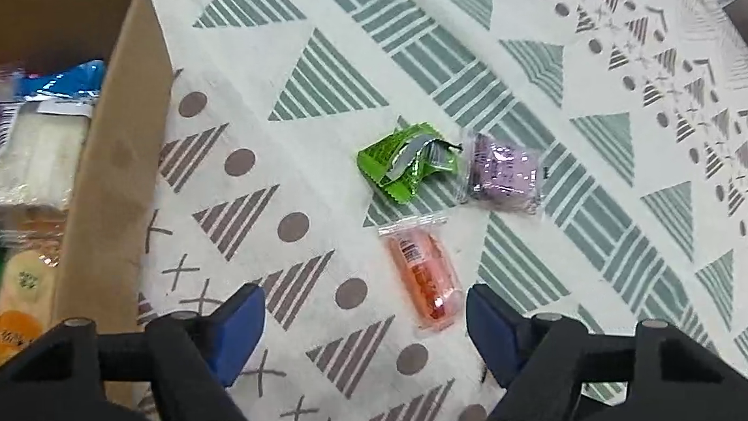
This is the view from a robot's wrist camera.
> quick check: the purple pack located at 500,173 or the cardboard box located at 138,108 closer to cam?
the cardboard box
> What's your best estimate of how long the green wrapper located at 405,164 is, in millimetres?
50 millimetres
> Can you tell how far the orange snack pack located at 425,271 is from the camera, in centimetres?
25.8 centimetres
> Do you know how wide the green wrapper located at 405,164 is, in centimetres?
3.2 centimetres
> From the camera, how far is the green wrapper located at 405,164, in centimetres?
26.8 centimetres
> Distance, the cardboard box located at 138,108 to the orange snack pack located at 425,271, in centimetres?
16.7 centimetres
